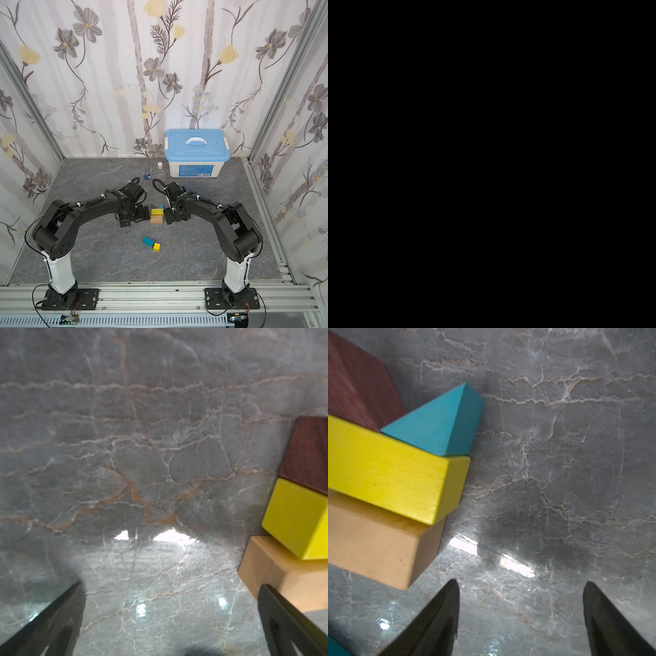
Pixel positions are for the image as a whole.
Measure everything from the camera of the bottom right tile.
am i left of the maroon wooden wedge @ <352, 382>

nope

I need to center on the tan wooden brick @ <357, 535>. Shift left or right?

With the gripper as reference, the tan wooden brick @ <357, 535> sits to the left.

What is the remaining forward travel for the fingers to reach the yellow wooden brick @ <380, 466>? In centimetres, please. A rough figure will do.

The axial distance from the jaws to the yellow wooden brick @ <380, 466> is 1 cm.

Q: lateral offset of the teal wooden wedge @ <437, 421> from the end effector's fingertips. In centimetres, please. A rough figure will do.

Measured left/right from the fingertips, the teal wooden wedge @ <437, 421> sits 3 cm to the left.

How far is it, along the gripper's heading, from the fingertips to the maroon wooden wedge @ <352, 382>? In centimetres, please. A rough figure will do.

Measured along the approach axis, the fingertips are short of the maroon wooden wedge @ <352, 382> by 2 cm.

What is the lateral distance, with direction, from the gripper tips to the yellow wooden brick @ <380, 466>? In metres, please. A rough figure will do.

The left/right displacement of the yellow wooden brick @ <380, 466> relative to the tool tip is 0.06 m to the left.

